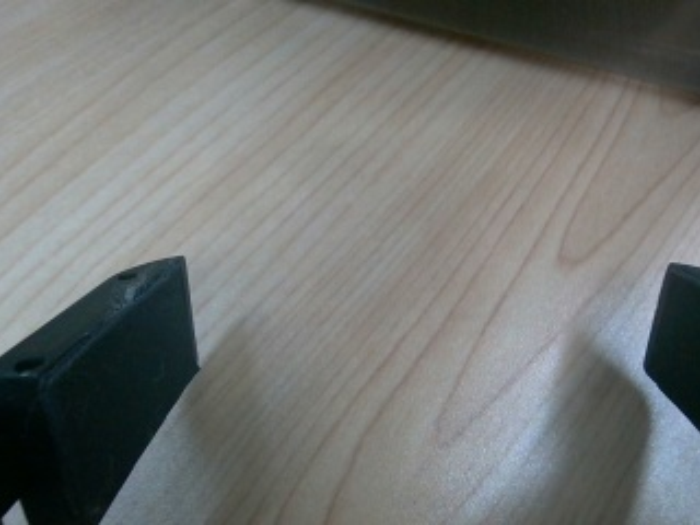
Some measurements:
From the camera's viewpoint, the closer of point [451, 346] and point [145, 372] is point [145, 372].
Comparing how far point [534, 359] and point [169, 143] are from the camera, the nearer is point [534, 359].
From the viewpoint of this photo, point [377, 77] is fourteen centimetres away.
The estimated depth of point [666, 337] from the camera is eight centimetres.
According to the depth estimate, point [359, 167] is twelve centimetres from the camera.
